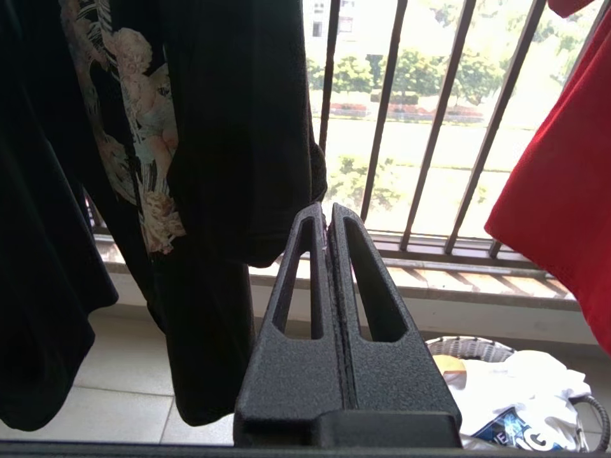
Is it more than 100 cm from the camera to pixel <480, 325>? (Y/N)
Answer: Y.
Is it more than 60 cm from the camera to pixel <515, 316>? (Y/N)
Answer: Y.
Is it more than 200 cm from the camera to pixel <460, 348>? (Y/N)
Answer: N.
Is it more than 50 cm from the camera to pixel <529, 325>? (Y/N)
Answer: Y.
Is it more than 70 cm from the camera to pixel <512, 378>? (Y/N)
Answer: Y.
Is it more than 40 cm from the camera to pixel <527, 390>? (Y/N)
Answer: Y.
